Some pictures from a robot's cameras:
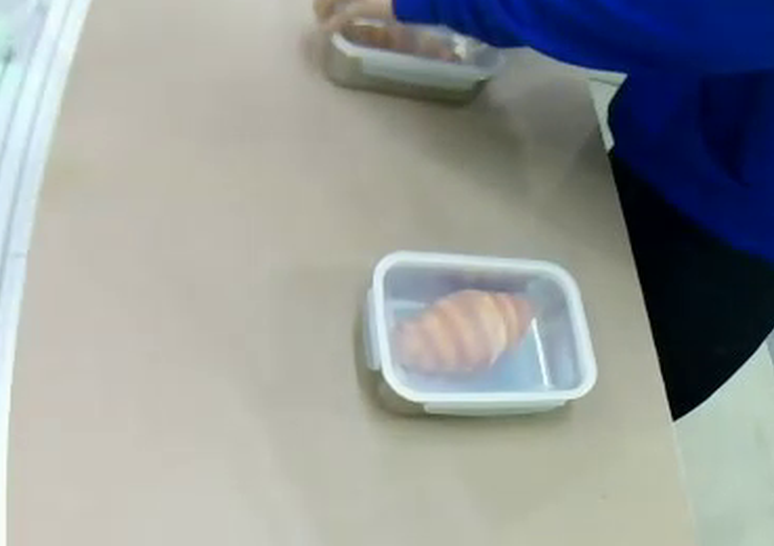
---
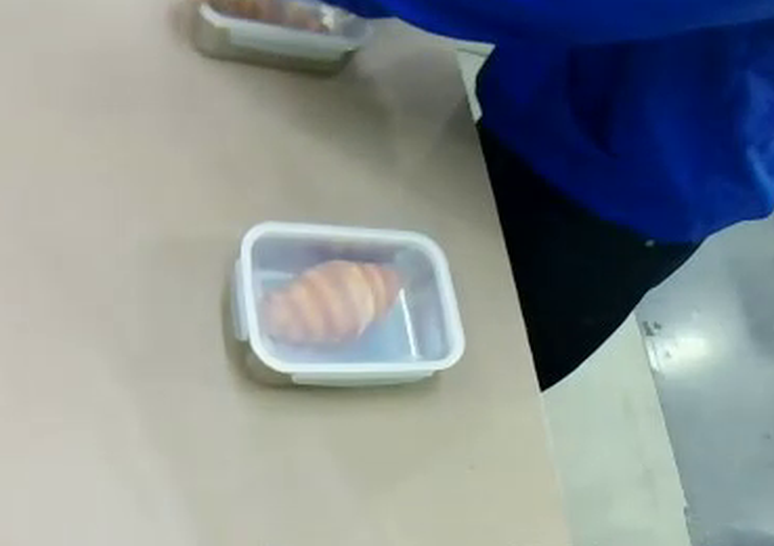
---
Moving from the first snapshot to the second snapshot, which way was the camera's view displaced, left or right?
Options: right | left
right
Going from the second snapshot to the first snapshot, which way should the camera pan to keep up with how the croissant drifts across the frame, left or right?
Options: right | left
right
